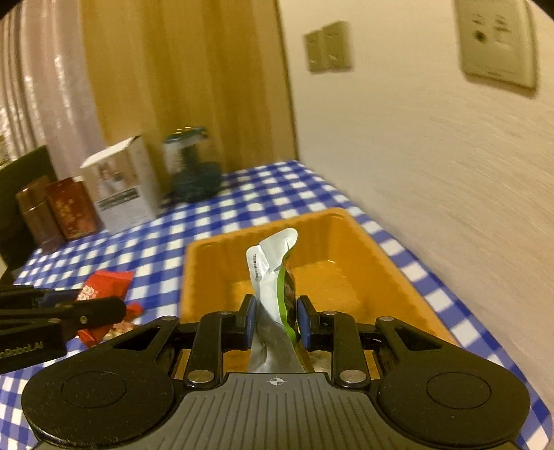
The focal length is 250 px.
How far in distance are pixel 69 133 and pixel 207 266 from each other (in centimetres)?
152.0

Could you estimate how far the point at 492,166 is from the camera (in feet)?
0.563

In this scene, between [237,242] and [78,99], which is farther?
[78,99]

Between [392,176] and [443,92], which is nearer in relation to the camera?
[443,92]

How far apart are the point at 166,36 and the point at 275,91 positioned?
32.3 centimetres

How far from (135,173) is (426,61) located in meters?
0.542

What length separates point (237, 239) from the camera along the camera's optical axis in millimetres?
325

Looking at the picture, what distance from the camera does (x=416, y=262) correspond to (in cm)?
31.6

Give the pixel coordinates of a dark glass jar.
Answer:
(193, 165)

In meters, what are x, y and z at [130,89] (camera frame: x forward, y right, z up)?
(0.487, -0.356, 0.367)

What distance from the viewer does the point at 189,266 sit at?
0.941 feet

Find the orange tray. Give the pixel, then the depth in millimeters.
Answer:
[346,221], 315 millimeters

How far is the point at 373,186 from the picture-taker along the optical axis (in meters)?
0.399

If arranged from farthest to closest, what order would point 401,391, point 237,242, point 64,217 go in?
1. point 64,217
2. point 237,242
3. point 401,391

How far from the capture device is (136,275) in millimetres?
393

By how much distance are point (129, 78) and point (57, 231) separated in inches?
17.18

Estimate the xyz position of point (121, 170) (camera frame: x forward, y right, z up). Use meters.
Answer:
(0.464, -0.325, 0.144)

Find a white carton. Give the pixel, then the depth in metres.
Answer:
(121, 183), 0.479 metres

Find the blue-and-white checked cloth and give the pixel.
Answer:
(242, 204)

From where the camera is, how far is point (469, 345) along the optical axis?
7.87 inches

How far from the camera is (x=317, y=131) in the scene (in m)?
0.542
